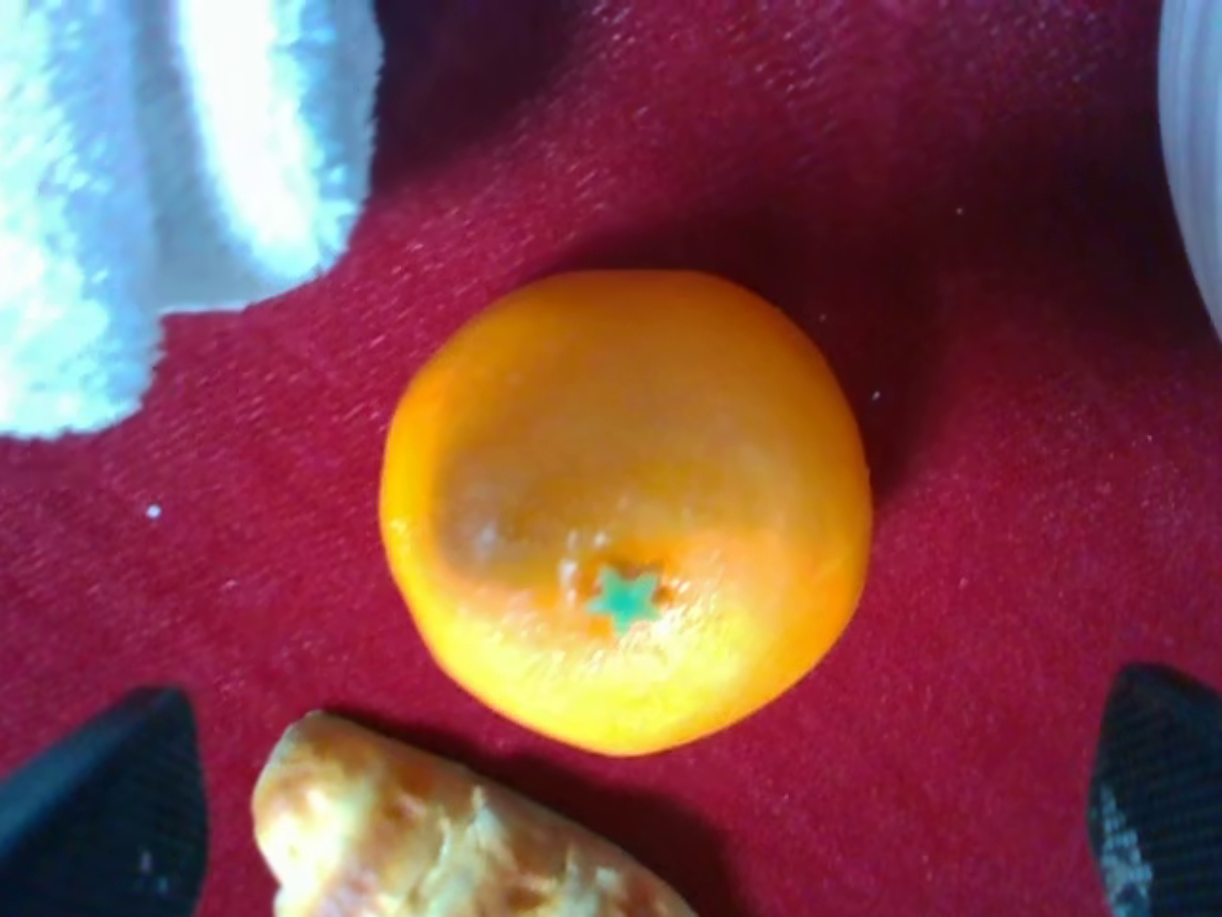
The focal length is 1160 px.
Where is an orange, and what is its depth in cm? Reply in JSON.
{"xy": [625, 507], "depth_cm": 15.6}
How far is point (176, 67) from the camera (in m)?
0.116
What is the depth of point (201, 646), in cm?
23.8
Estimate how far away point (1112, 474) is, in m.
0.214
